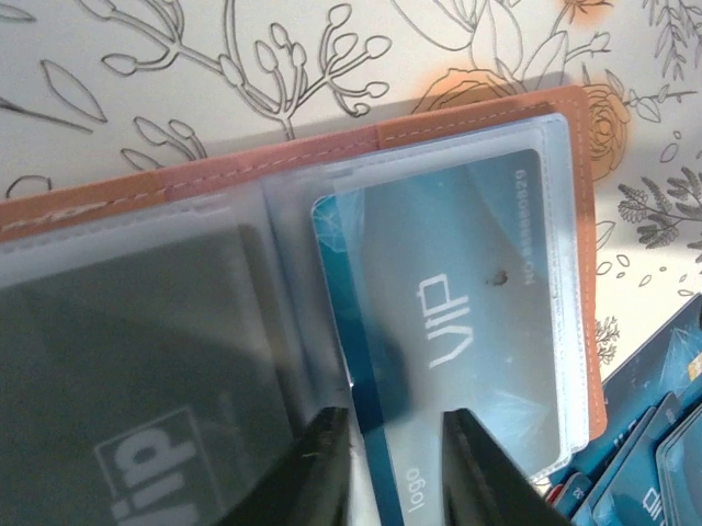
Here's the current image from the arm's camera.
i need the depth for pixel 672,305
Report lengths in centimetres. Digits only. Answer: 15.4
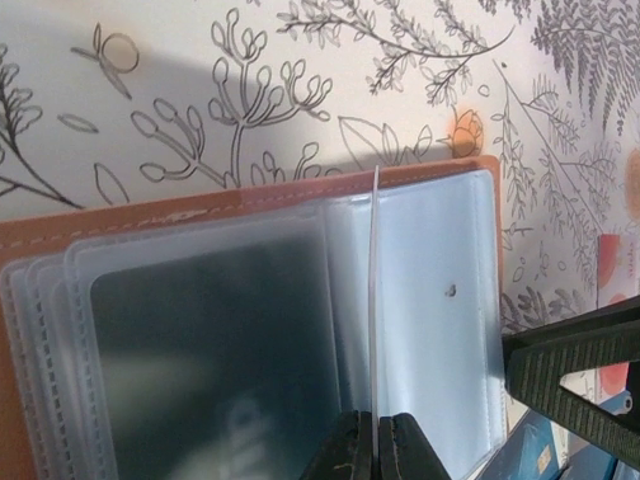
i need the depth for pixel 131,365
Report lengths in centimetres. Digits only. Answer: 9.1
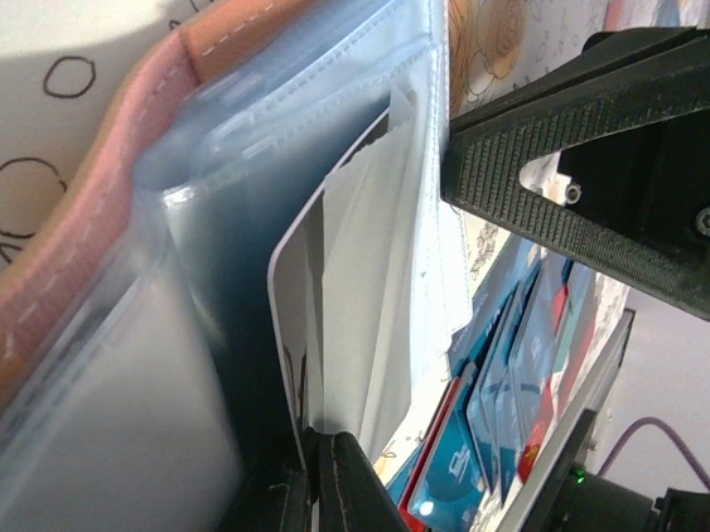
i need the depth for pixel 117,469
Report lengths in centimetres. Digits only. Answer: 6.7
